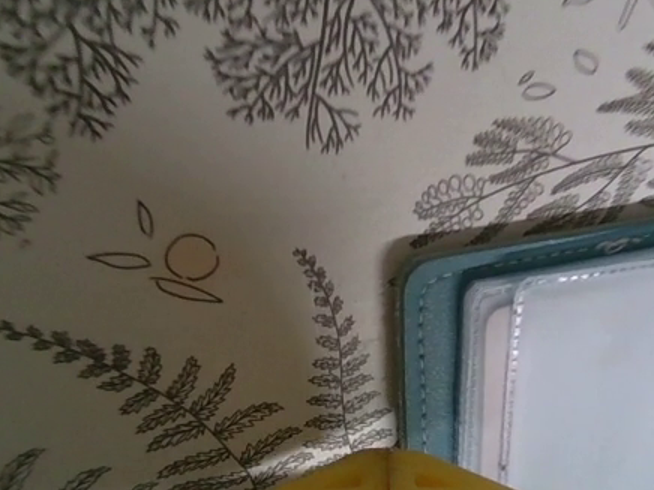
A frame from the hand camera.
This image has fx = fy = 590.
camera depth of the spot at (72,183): 0.08 m
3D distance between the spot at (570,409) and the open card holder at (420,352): 0.03 m
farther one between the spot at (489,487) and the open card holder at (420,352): The open card holder at (420,352)
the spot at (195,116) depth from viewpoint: 0.08 m
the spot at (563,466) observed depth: 0.11 m
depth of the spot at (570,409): 0.11 m
